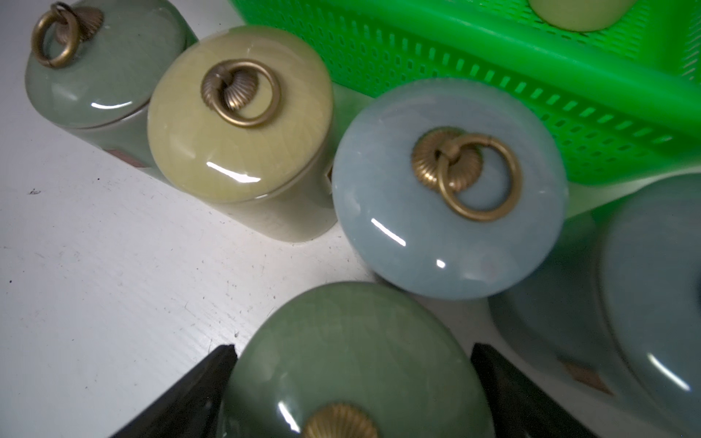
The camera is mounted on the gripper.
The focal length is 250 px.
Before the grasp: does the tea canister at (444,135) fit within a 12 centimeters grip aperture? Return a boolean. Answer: true
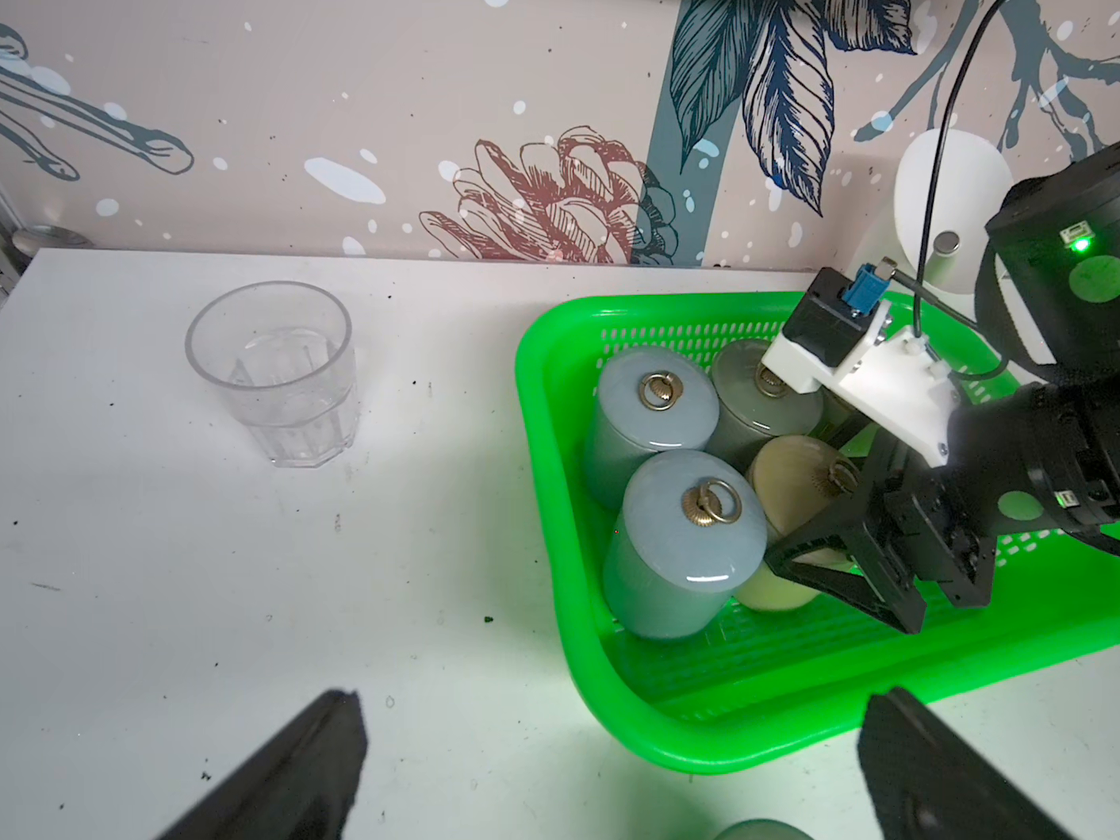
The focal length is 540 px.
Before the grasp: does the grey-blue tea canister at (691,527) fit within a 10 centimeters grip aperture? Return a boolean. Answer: true
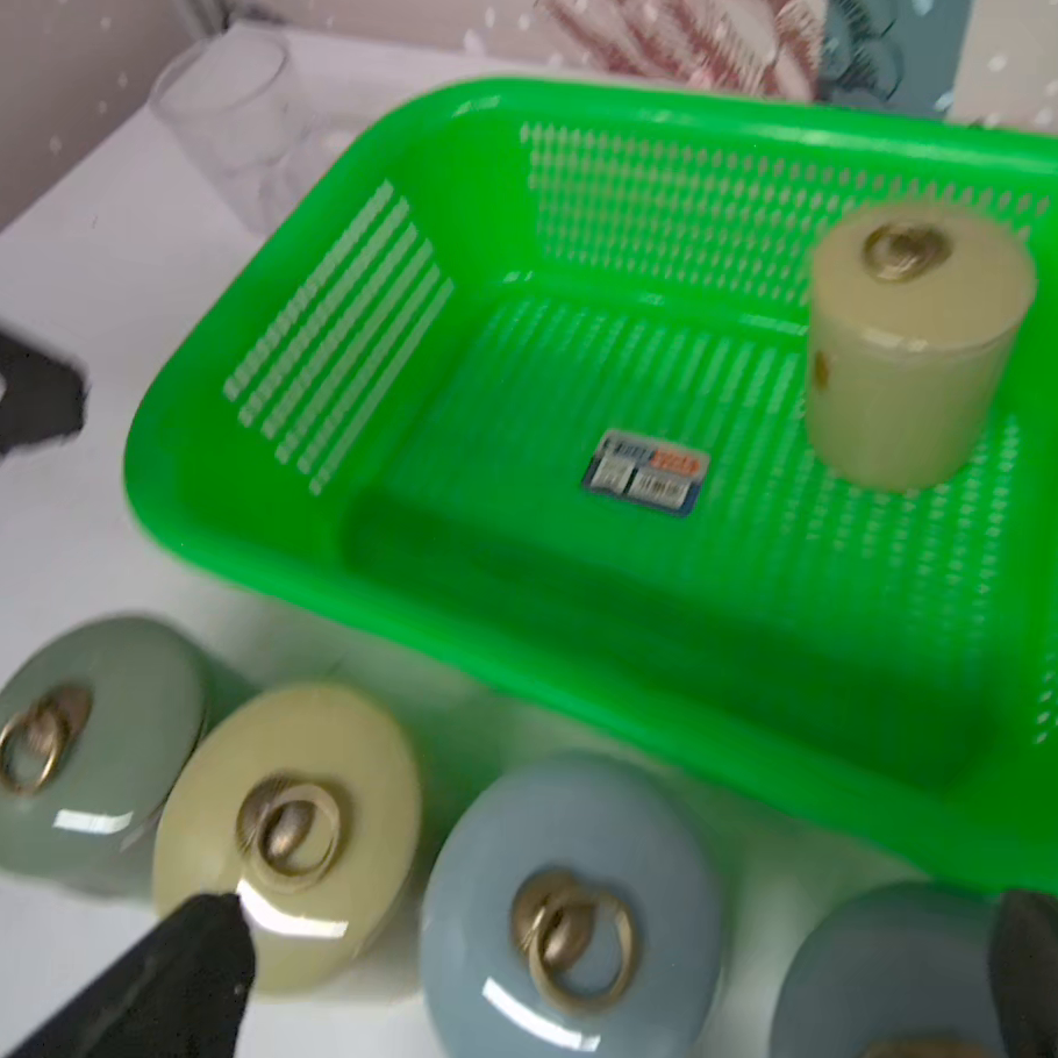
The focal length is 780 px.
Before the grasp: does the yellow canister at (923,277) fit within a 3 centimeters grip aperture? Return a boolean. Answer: false
